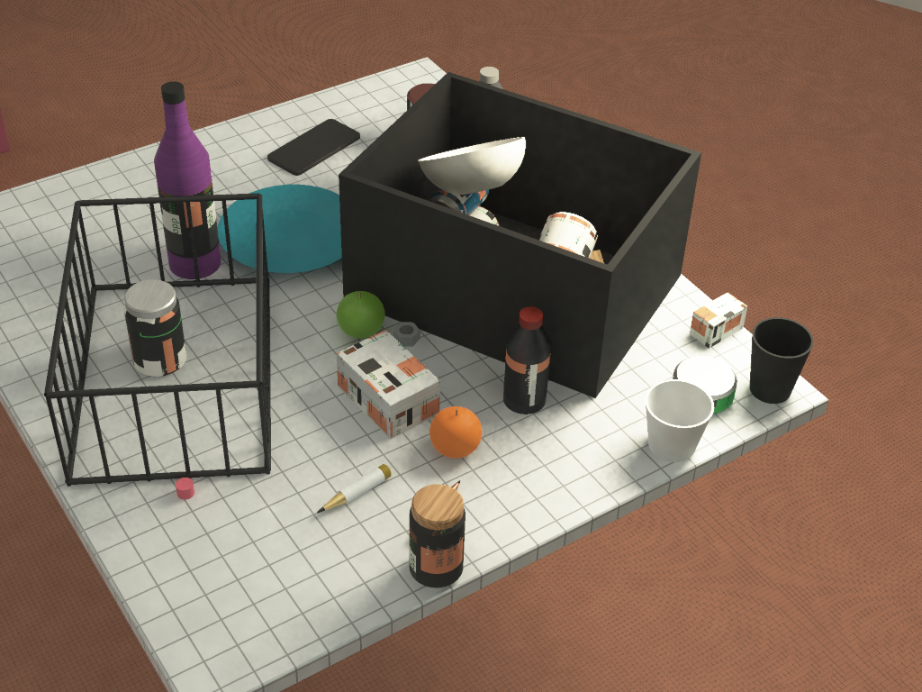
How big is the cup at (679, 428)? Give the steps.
Physical span ≈ 10.5 cm
Endpoints: (679, 379), (679, 461)
Span in the image = 461 - 379 = 82 px
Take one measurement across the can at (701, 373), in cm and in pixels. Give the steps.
Physical span ≈ 8.6 cm
Endpoints: (685, 359), (732, 400)
Span in the image = √((732 - 685)² + (400 - 359)²) = 62 px
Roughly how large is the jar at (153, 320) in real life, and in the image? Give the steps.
Physical span ≈ 12.9 cm
Endpoints: (146, 281), (163, 375)
Span in the image = √((163 - 146)² + (375 - 281)²) = 96 px
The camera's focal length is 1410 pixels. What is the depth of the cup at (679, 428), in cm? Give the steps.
Depth = focal length × physical span / span in the image = 1410 × 10.5 / 82 = 180.5 cm
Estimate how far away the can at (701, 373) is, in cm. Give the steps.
Depth = focal length × physical span / span in the image = 1410 × 8.6 / 62 = 195.6 cm
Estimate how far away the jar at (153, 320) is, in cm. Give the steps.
Depth = focal length × physical span / span in the image = 1410 × 12.9 / 96 = 189.5 cm
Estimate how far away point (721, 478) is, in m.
3.008
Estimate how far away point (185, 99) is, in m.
4.025
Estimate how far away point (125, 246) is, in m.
2.111
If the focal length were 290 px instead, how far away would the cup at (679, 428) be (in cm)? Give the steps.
Depth = focal length × physical span / span in the image = 290 × 10.5 / 82 = 37.1 cm
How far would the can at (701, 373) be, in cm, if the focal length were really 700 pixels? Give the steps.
Depth = focal length × physical span / span in the image = 700 × 8.6 / 62 = 97.1 cm
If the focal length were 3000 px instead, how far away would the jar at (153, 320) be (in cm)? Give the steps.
Depth = focal length × physical span / span in the image = 3000 × 12.9 / 96 = 403.1 cm
